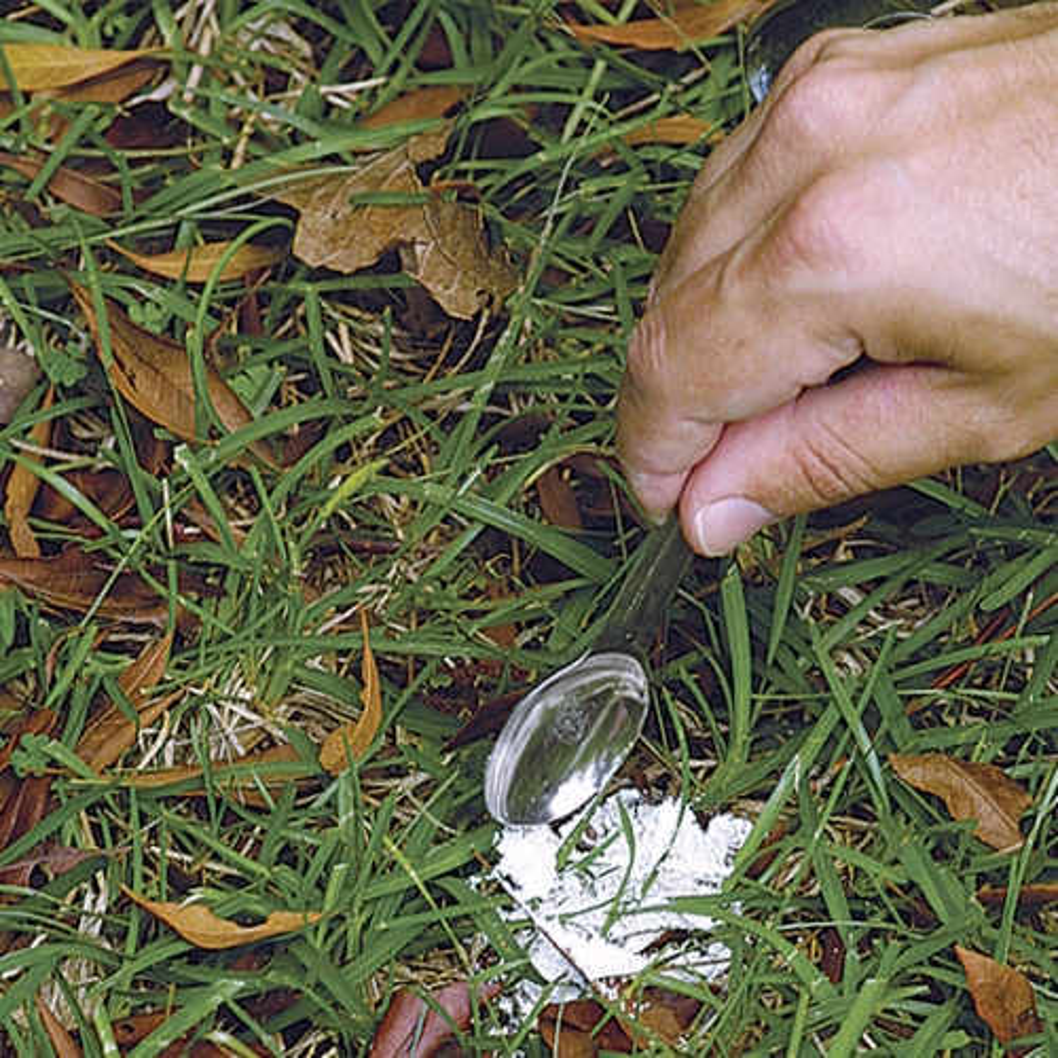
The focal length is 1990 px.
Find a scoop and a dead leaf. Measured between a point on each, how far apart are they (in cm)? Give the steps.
Scoop: at (587, 699), depth: about 45.8 cm
Dead leaf: at (400, 225), depth: about 50.8 cm
Gap across the image: about 12.6 cm
Depth gap = 50.8 - 45.8 = 5.0 cm
Distance = sqrt(gap across the image^2 + depth gap^2) = sqrt(12.6^2 + 5.0^2) = 13.6 cm
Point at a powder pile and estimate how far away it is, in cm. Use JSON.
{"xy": [618, 887], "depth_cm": 45.4}
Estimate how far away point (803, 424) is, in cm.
39.1
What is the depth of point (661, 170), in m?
0.533
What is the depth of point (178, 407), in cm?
48.9
